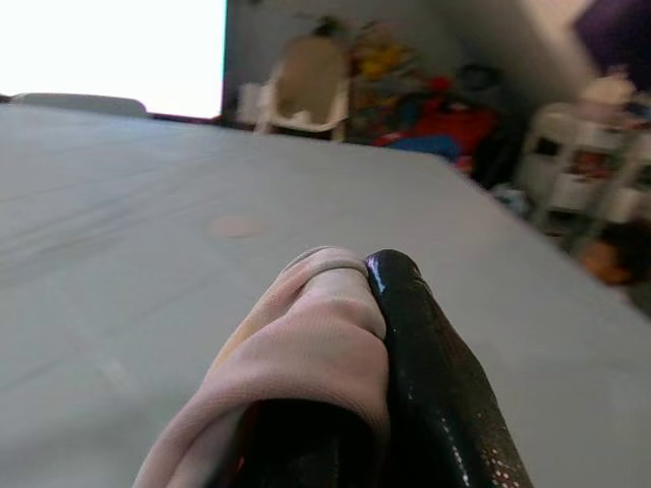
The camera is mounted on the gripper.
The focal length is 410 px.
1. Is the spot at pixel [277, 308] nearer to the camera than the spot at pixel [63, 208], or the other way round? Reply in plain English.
It looks like the spot at pixel [277, 308] is nearer.
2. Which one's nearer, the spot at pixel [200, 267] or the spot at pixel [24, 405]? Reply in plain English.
The spot at pixel [24, 405], I think.
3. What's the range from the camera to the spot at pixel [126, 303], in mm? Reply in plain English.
It's roughly 281 mm from the lens.
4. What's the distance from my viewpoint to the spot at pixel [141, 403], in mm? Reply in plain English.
It's roughly 214 mm from the lens.
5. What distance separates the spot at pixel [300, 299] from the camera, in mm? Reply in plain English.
That's 76 mm.
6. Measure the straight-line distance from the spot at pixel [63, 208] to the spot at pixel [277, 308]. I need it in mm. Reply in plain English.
About 395 mm.
